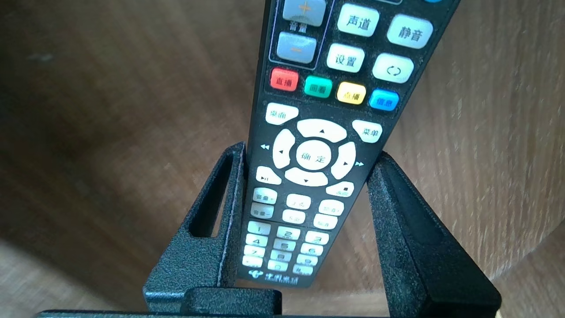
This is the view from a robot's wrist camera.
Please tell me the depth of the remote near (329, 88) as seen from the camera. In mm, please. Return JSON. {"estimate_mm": 87}
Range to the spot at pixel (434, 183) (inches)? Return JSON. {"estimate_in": 6.0}
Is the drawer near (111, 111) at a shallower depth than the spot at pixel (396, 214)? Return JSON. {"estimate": false}
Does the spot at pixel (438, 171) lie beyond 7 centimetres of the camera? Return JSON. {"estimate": true}
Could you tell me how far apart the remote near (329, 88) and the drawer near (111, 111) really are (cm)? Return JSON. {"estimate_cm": 11.7}
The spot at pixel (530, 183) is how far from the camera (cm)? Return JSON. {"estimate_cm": 14.8}
